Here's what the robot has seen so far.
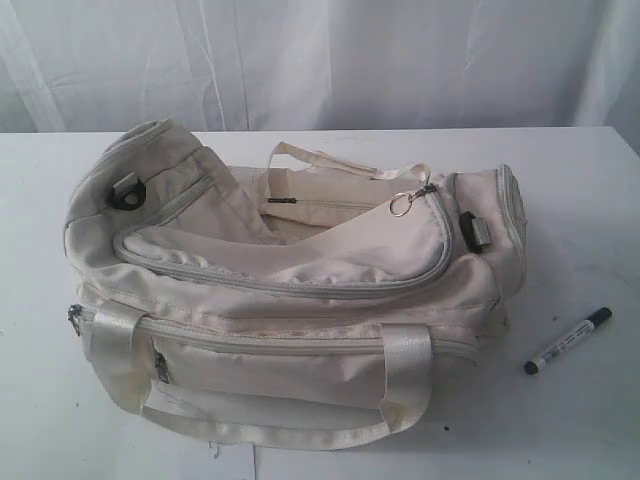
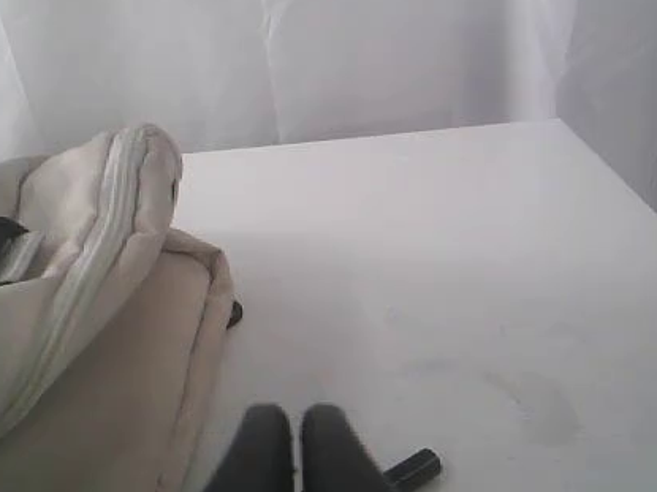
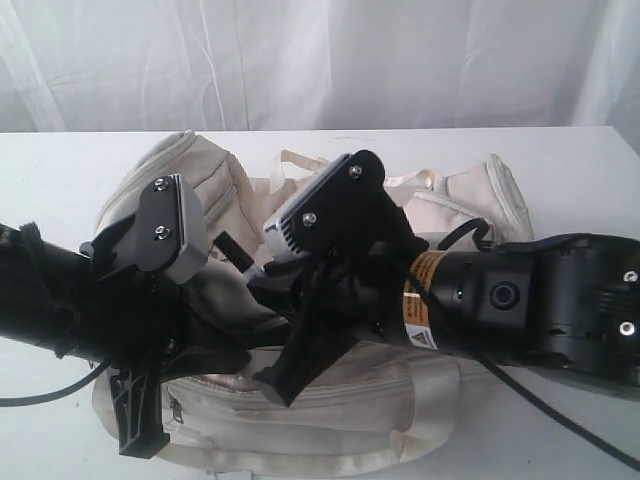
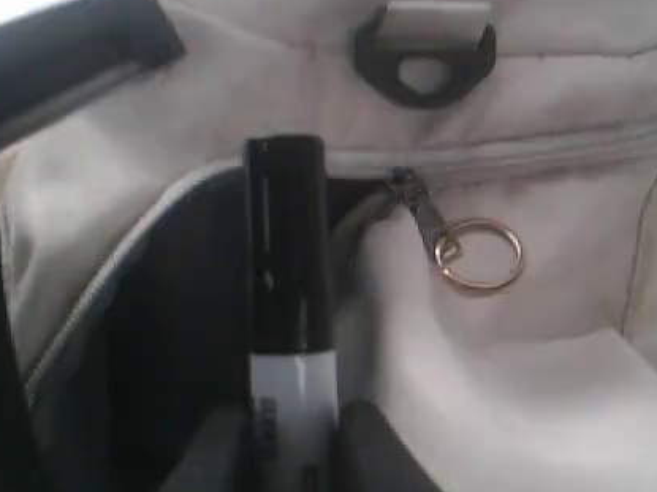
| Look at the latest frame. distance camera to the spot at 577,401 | 23.7 centimeters |
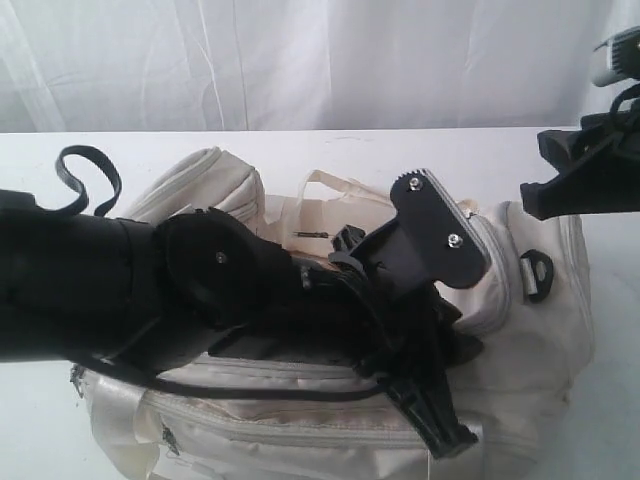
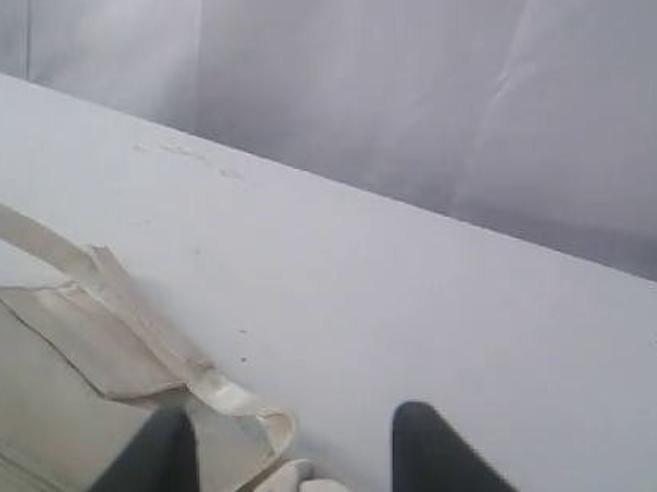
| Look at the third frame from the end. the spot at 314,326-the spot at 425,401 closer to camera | the spot at 314,326 |
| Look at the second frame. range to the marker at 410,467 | 34.7 centimeters |
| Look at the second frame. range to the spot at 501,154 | 67.6 centimeters |
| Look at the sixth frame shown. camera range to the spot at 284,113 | 70.6 centimeters |
